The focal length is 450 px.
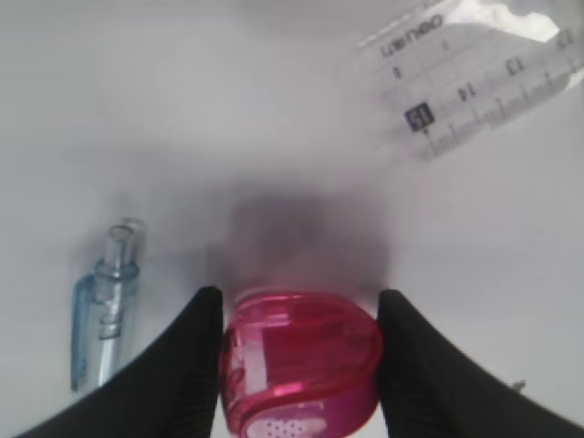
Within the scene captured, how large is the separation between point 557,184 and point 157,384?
0.10 m

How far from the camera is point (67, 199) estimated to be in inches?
4.34

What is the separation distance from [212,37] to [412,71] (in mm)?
43

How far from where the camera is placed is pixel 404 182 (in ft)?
0.36

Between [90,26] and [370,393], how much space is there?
0.10 m

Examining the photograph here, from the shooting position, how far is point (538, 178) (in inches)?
4.29

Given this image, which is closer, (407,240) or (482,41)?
(482,41)

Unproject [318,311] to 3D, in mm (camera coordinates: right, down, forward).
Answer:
(6, 24, 101)

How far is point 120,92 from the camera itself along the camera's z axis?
99mm

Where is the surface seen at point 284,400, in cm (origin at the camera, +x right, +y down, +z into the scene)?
(-0.2, 3.9, 8.9)

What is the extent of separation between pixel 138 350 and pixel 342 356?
68 millimetres

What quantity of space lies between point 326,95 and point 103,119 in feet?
0.17

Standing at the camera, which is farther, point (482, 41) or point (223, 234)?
point (223, 234)

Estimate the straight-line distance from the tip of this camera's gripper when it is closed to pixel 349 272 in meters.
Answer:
0.02

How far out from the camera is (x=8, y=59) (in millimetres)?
96

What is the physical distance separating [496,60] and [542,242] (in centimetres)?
5.0

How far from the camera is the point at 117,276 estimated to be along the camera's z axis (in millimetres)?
113

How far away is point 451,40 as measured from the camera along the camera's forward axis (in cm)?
9.5

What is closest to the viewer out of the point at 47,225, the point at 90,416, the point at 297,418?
the point at 90,416

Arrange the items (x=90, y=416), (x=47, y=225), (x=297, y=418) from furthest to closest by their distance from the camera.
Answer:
(x=47, y=225) > (x=297, y=418) > (x=90, y=416)

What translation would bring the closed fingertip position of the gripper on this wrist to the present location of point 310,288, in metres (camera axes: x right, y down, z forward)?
(0.003, -0.009, 0.003)

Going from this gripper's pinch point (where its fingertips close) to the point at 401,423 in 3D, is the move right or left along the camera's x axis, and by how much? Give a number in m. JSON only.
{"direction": "right", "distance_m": 0.020}

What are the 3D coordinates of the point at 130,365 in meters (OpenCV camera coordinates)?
(-0.029, 0.029, 0.082)

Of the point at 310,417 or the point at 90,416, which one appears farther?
the point at 310,417

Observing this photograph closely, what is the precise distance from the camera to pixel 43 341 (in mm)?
130

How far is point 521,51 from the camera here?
0.10 m
